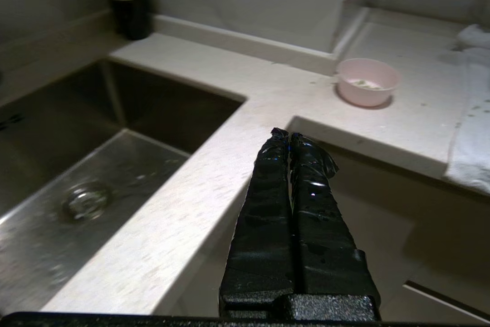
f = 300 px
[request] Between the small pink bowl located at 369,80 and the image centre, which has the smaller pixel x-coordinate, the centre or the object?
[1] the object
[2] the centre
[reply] [2] the centre
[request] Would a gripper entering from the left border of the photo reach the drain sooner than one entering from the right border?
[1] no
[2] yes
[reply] [2] yes
